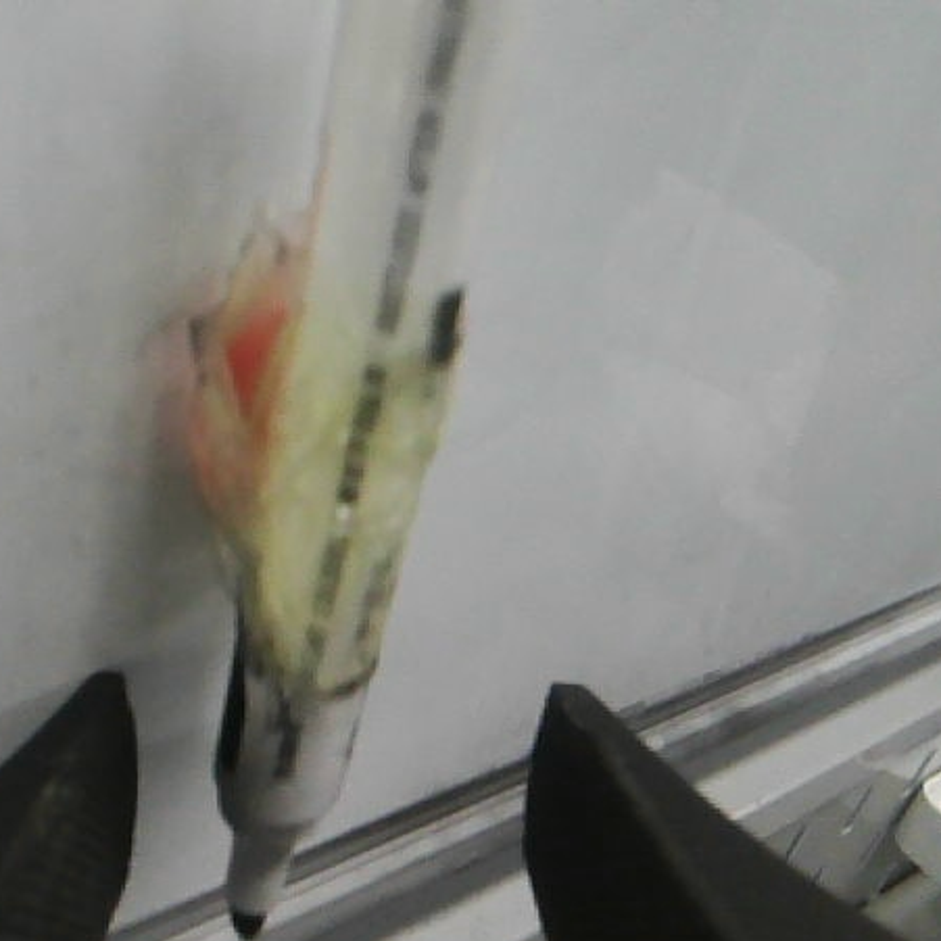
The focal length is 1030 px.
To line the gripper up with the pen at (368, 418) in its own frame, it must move 1.7 inches up.
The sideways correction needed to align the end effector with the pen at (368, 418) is 0.1 inches right.
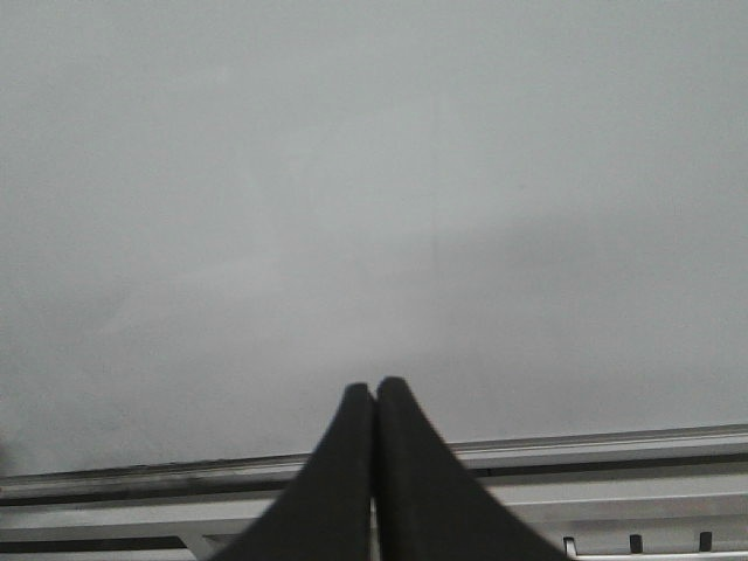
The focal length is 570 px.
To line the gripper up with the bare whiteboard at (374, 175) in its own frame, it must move 1.0 inches up.
